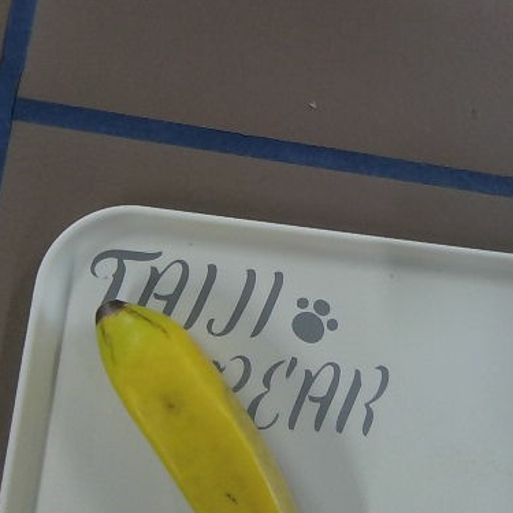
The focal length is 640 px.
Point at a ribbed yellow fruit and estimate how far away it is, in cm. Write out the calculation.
Position in the image: (190, 415)
Edge pixels: (150, 443), (230, 390)
Span in the image = sqrt((230 - 150)^2 + (443 - 390)^2) = 96 px
Actual span ≈ 3.3 cm
Depth = focal length * actual span / span in the image = 640 * 3.3 / 96 = 22.0 cm
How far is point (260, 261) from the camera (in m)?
0.27
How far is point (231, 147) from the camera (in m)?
0.28
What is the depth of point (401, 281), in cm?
28.4
